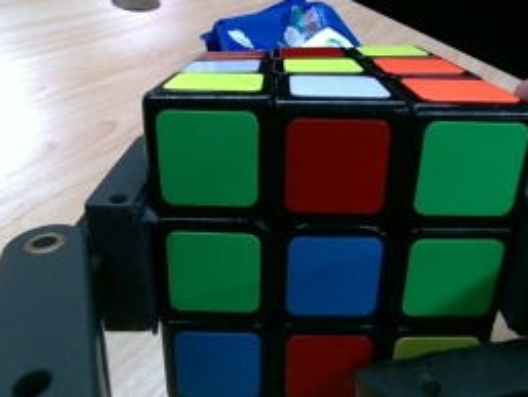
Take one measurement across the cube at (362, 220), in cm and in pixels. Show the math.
True size ~ 6.0 cm
Edge pixels: (153, 226), (519, 217)
Size in pixels = sqrt((519 - 153)**2 + (226 - 217)**2) = 366 px
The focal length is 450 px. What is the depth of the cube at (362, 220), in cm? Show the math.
Distance from the camera = focal length * true size / size in pixels = 450 * 6.0 / 366 = 7.4 cm
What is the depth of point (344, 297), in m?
0.08
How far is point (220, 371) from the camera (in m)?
0.08
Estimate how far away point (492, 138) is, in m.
0.07
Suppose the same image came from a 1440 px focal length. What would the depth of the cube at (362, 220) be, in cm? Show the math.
Distance from the camera = focal length * true size / size in pixels = 1440 * 6.0 / 366 = 23.6 cm
